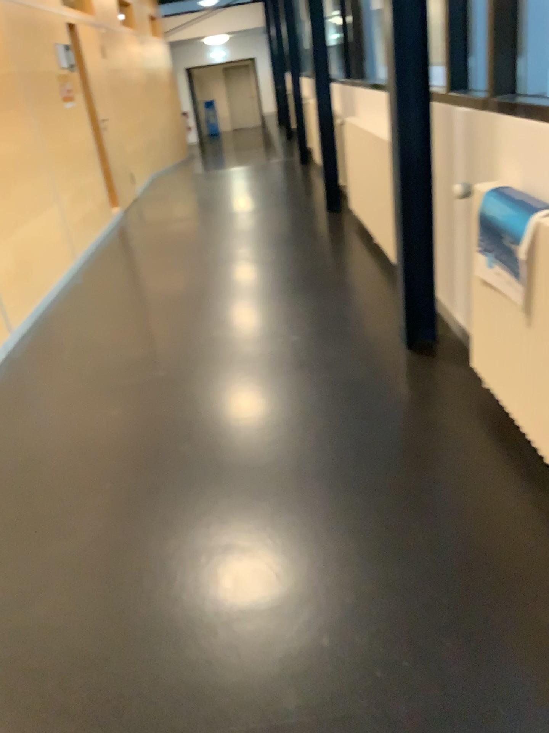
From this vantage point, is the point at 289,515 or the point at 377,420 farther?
the point at 377,420

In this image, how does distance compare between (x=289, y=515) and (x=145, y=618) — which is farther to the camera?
(x=289, y=515)

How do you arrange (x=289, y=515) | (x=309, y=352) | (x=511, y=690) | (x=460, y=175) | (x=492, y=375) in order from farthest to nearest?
(x=309, y=352) → (x=460, y=175) → (x=492, y=375) → (x=289, y=515) → (x=511, y=690)

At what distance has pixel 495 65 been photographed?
92.0 inches

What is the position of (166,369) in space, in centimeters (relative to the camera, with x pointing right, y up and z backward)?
(-56, -6, -323)

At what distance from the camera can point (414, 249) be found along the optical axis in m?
2.86

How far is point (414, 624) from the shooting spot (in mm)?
1592

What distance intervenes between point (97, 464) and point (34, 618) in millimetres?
777

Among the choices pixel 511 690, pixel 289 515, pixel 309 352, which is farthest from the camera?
pixel 309 352

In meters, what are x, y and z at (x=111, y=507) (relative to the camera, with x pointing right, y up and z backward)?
(-0.58, -0.54, -2.22)

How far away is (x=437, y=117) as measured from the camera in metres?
2.63

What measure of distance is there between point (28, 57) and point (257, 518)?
404 cm

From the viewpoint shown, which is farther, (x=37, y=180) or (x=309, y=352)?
(x=37, y=180)

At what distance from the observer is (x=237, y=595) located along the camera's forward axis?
5.80ft

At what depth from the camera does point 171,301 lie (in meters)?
4.23

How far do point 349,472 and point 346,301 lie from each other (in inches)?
67.4

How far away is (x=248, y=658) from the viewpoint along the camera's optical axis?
157 centimetres

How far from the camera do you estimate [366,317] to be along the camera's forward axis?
11.3ft

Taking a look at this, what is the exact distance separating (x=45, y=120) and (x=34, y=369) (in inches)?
89.1

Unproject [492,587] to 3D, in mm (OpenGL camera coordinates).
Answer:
(594, -620, -1669)

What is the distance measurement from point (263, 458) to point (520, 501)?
0.93 meters

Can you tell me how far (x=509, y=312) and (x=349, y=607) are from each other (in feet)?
3.75

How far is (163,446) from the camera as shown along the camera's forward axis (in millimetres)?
2541
